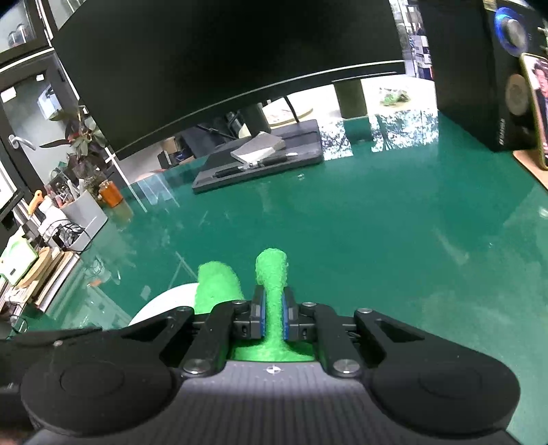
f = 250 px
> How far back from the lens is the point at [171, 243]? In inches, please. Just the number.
12.9
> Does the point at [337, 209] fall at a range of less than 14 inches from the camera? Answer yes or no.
Yes
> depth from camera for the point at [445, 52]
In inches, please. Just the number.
10.0
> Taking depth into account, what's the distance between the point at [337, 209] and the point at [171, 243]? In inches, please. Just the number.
8.6
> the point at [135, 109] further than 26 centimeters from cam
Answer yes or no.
Yes
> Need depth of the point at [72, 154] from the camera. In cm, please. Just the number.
52.1
